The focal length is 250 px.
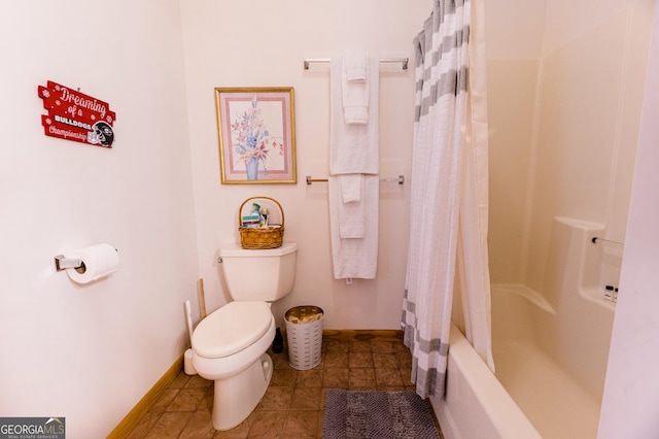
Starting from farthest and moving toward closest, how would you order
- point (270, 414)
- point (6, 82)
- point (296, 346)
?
1. point (296, 346)
2. point (270, 414)
3. point (6, 82)

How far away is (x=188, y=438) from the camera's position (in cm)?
114

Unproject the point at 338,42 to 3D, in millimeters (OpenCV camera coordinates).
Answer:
(55, -1103, 1563)

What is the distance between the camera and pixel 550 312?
139cm

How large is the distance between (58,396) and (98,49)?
52.1 inches

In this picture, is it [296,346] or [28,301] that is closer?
[28,301]

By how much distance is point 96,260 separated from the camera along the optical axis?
91cm

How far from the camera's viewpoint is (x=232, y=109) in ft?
5.32

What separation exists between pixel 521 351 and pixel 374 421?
0.94m

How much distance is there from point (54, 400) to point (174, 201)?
97 cm

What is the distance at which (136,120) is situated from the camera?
48.3 inches

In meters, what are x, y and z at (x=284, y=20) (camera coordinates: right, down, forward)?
(-0.28, -1.23, 1.55)

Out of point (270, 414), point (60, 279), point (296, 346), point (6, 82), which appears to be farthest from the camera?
point (296, 346)

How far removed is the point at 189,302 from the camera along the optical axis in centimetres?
163

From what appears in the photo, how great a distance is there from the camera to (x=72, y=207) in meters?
0.93

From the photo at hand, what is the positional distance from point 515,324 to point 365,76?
1.76 metres

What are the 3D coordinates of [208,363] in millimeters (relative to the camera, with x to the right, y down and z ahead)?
(-527, 626, 1091)

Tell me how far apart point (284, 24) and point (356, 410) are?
223 cm

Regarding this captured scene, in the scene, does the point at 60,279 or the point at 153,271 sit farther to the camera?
the point at 153,271

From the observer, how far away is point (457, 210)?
1.00 meters

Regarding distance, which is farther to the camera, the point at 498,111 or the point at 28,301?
the point at 498,111

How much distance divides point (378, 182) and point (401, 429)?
1.30m

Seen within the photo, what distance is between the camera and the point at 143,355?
126 centimetres
